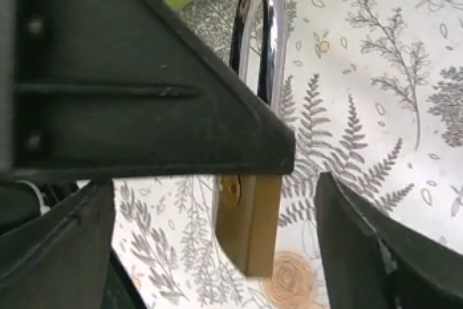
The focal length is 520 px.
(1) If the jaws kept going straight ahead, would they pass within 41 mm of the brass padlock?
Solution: Yep.
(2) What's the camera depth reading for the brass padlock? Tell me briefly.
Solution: 164 mm, roughly.
